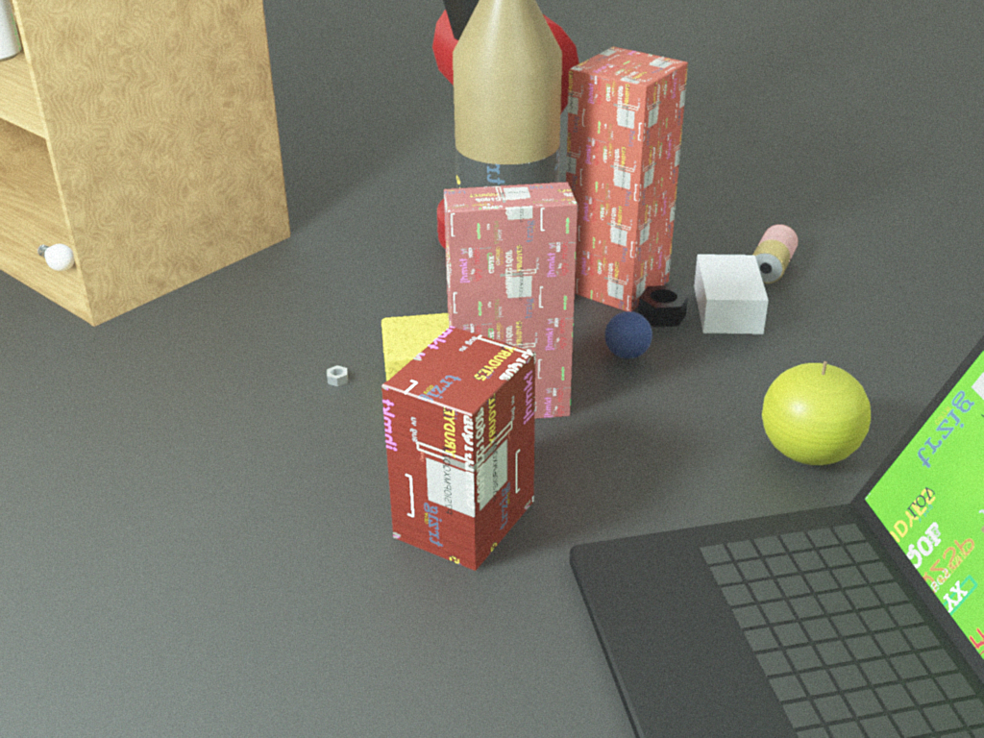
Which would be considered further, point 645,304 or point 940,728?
point 645,304

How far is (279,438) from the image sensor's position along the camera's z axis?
877mm

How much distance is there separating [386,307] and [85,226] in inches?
10.58

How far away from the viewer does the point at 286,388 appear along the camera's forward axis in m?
0.933

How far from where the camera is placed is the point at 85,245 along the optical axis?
0.979m

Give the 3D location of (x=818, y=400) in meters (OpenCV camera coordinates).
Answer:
(0.230, 0.022, 0.802)

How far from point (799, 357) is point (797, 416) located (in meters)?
0.169

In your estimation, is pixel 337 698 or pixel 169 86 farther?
pixel 169 86

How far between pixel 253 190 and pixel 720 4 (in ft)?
3.350

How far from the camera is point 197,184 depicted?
104.6 centimetres

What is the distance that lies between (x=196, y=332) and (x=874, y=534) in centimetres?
59.0

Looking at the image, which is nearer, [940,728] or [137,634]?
[940,728]

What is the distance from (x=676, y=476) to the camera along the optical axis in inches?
32.86

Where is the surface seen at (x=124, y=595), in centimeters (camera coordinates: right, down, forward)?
(-23.9, 14.7, 73.9)

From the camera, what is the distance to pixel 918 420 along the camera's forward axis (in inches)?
29.90

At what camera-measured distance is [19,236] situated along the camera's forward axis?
115.0cm

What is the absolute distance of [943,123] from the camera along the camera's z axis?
4.576ft
